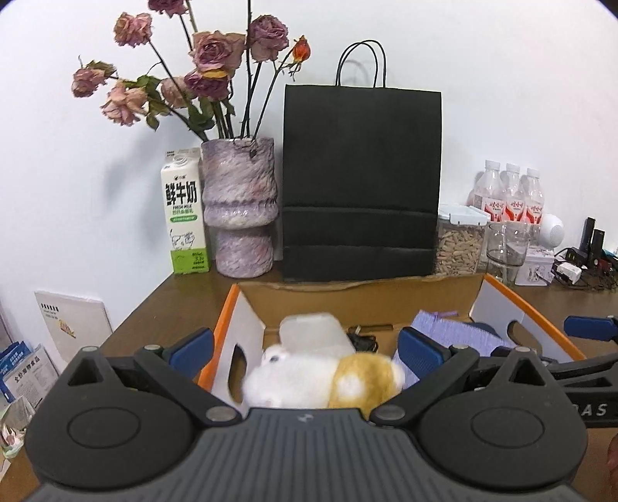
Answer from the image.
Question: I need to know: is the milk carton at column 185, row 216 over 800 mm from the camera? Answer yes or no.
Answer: no

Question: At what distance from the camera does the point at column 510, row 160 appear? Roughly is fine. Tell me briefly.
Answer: Estimated at 498 mm.

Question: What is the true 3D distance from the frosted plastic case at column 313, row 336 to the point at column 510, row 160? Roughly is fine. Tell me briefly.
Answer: I'd say 580 mm.

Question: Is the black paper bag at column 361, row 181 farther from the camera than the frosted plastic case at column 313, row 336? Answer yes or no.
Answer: yes

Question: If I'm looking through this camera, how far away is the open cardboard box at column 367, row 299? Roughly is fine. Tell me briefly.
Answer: Around 343 mm.

